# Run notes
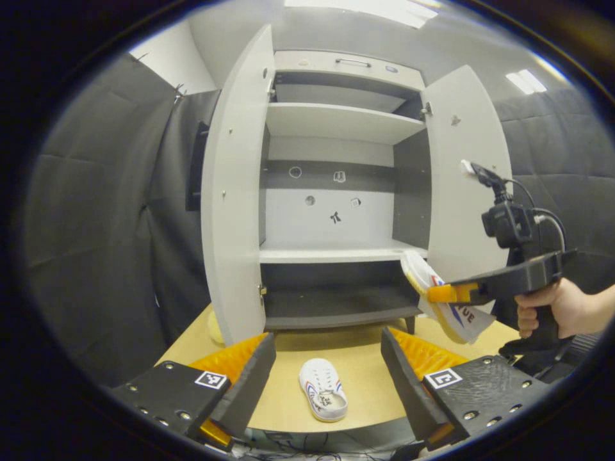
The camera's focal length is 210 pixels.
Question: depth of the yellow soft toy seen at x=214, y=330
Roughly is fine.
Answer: 20 in

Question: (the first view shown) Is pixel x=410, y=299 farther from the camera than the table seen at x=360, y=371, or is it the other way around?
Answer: pixel x=410, y=299

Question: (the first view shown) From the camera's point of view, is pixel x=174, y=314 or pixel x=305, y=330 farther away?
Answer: pixel x=174, y=314

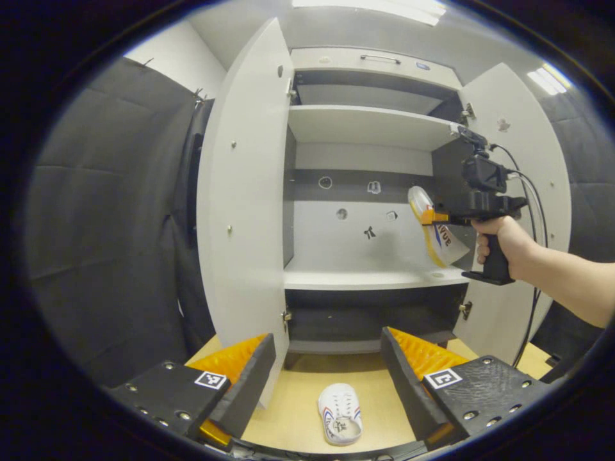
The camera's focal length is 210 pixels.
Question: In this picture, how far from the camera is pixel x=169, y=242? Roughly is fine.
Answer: 33 in

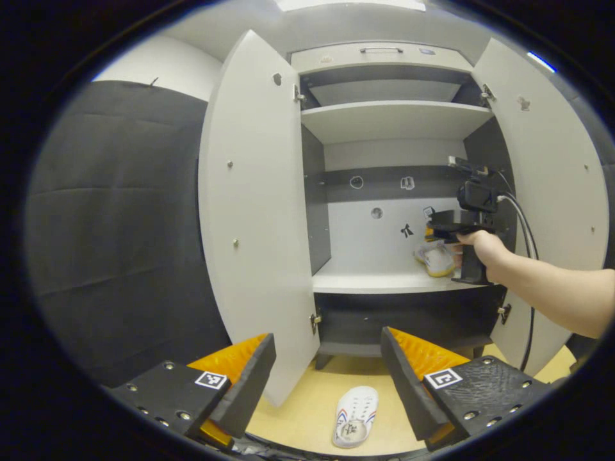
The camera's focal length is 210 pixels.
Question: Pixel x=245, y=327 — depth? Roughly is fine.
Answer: 9 in

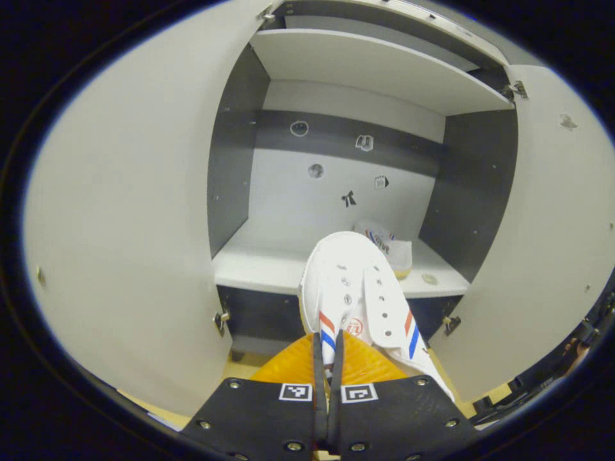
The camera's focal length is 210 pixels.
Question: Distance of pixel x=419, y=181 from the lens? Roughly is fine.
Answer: 12 in

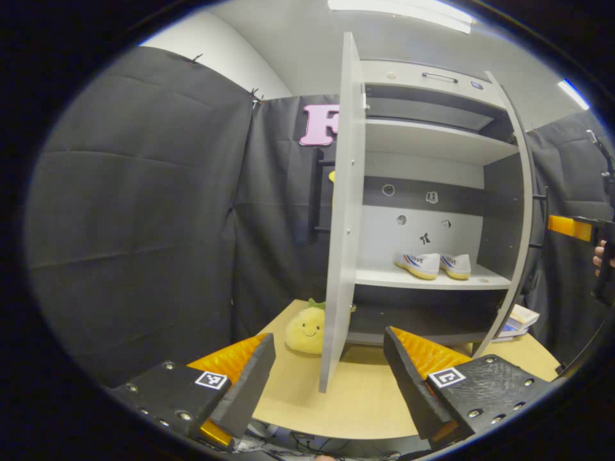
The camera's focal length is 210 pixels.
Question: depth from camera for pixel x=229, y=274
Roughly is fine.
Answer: 43 in

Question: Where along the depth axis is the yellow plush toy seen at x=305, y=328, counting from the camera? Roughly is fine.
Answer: 27 in

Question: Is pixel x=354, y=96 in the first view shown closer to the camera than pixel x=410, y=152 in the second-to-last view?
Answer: nope

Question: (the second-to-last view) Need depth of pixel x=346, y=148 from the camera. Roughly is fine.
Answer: 11 in

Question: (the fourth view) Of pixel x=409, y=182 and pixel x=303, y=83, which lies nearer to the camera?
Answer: pixel x=303, y=83

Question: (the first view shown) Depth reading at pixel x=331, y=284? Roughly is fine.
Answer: 31 in

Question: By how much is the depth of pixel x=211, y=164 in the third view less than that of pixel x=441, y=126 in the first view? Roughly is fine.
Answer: 9 in

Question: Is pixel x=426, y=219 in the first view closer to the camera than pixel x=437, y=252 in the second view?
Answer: nope

